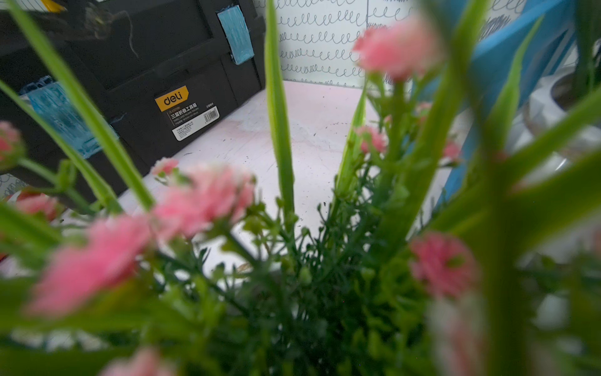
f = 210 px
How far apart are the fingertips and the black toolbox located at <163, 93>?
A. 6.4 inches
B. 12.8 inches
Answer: B. 12.8 inches
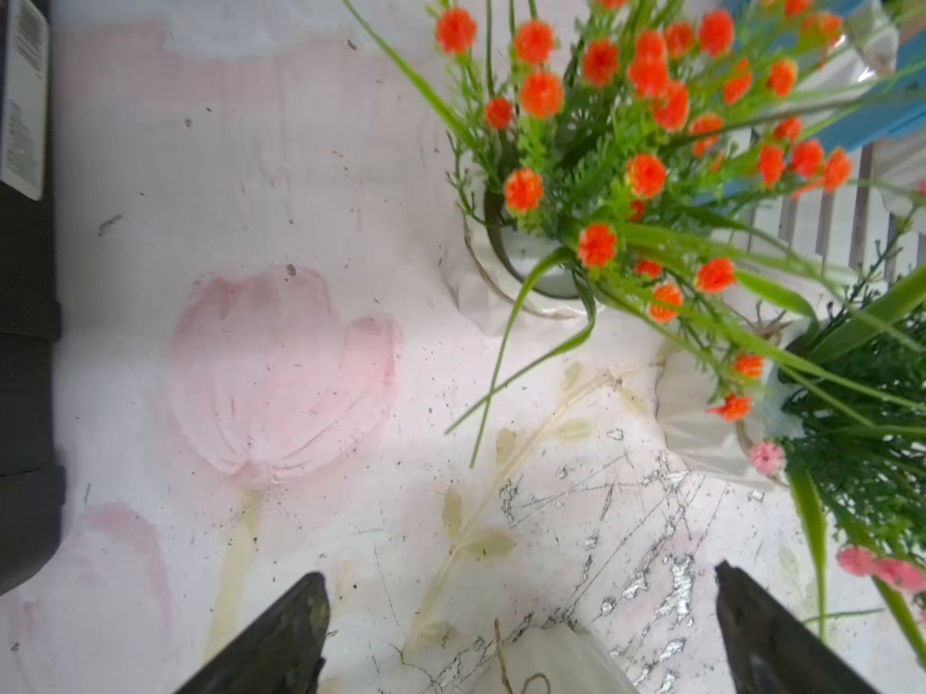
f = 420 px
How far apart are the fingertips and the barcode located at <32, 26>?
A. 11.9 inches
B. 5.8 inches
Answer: A. 11.9 inches
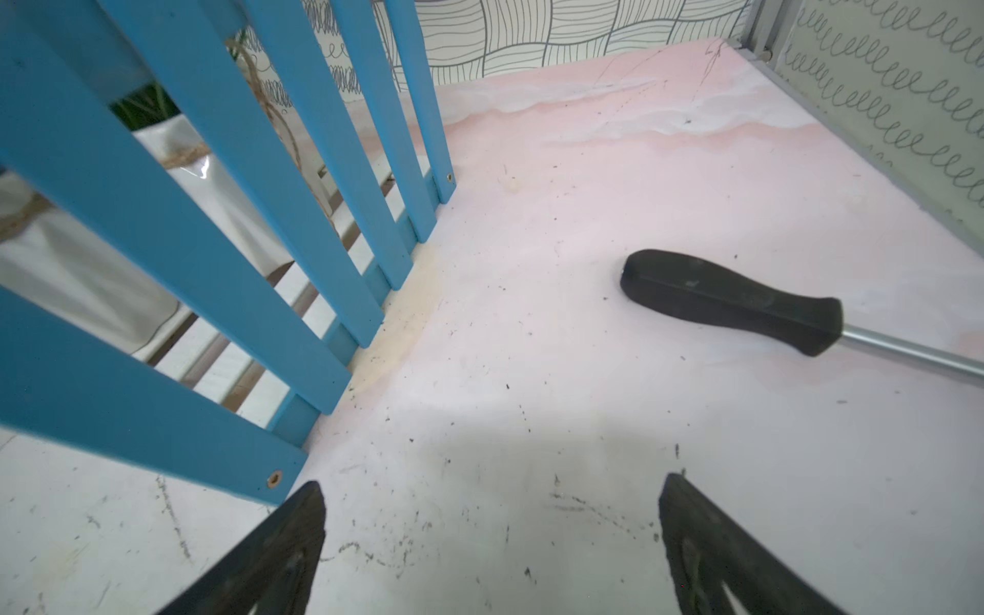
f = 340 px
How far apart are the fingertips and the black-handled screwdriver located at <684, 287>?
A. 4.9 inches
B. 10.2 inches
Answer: A. 4.9 inches
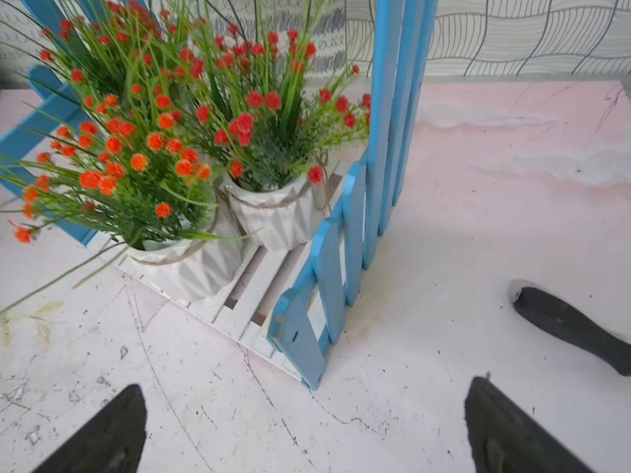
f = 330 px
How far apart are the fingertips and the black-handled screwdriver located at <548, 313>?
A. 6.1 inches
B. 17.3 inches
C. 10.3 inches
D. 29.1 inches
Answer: C. 10.3 inches
